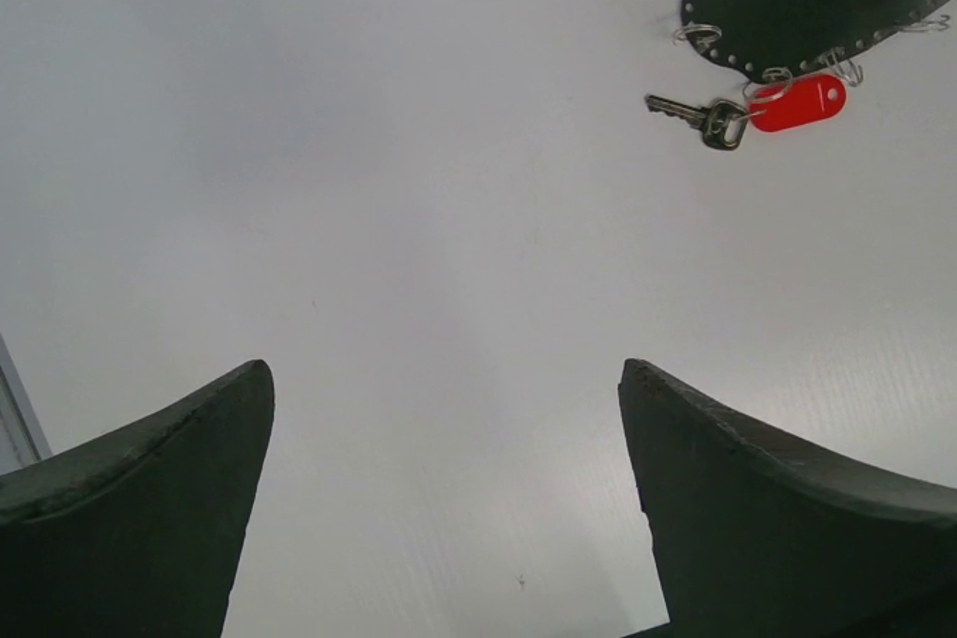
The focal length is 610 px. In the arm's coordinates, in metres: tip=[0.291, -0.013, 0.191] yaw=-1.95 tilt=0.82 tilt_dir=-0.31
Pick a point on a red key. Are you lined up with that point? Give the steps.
Red key: at (810, 104)
Where the gripper would land, going straight down: (474, 309)
Gap right in the image ≈ 0.173 m
Gap up in the image ≈ 0.107 m
Image right, in the arm's axes = (cos(yaw), sin(yaw)) = (cos(-1.95), sin(-1.95)) = (-0.370, -0.929)
Image up, in the arm's axes = (-sin(yaw), cos(yaw)) = (0.929, -0.370)
Move = gap right × image right + gap up × image up = 0.173 × (-0.370, -0.929) + 0.107 × (0.929, -0.370) = (0.035, -0.200) m
New position = tip + move = (0.291, -0.013) + (0.035, -0.200) = (0.326, -0.213) m
Distance to move = √(0.035² + (-0.200)²) = 0.203 m
Lined up (within 0.02 m)? 0.203 ≥ 0.02, so no
